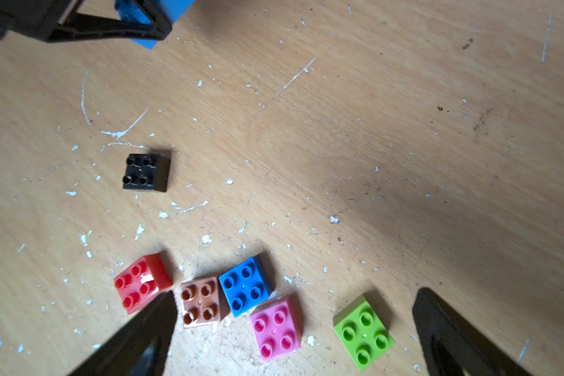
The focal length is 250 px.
The pink brick at x=277, y=326 is roughly 3.4 centimeters across.
The camera is separated from the brown-orange by 19.8 centimeters.
The real-world distance between the pink brick at x=277, y=326 and the red brick at x=141, y=283 is approximately 11.7 centimeters.
